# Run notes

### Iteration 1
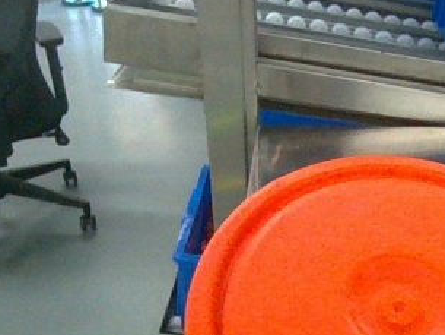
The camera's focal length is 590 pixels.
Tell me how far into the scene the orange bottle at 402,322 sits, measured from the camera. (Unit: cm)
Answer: 6.2cm
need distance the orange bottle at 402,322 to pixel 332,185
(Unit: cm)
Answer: 1.8cm
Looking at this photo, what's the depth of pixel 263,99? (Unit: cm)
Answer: 76.2cm
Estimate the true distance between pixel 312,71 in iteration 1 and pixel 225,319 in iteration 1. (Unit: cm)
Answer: 70.1cm
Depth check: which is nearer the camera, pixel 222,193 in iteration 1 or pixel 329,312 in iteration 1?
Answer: pixel 329,312 in iteration 1

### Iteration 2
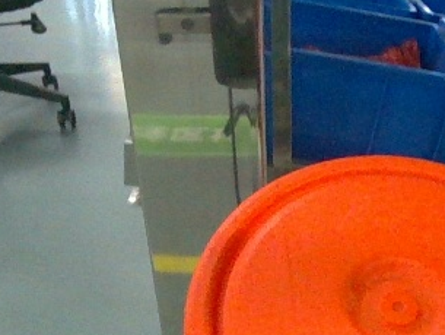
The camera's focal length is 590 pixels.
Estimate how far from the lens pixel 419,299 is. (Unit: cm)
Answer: 6.4cm
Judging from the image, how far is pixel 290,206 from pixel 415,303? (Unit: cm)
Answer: 1.9cm

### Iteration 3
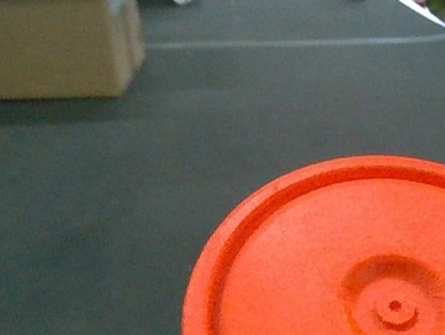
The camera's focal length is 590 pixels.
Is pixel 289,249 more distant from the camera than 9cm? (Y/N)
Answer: N
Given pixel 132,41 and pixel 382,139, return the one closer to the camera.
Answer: pixel 382,139
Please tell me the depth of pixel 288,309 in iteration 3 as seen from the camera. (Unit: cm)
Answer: 6.4cm
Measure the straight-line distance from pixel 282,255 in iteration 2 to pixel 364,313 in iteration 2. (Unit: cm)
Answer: 1.2cm
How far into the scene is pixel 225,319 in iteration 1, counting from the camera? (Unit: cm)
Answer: 6.5cm
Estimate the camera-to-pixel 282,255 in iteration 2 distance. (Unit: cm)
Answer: 6.9cm
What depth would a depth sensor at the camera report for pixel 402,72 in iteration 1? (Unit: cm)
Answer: 76.0cm
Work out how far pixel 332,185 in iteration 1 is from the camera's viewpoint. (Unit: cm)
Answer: 7.1cm
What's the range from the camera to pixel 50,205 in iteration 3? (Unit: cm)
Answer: 74.5cm
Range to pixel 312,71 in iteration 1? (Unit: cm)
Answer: 74.4cm
